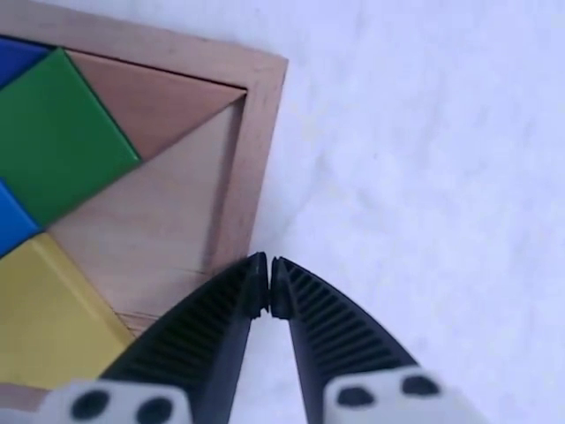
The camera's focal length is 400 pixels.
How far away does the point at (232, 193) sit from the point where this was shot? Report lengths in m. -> 0.123 m
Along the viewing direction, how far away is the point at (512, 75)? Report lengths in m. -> 0.125 m
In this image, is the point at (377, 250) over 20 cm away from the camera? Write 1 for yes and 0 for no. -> 0
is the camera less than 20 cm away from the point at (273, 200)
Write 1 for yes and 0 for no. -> 1
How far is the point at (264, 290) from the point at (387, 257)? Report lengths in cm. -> 4.4 cm
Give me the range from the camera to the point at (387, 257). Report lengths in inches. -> 5.3 in
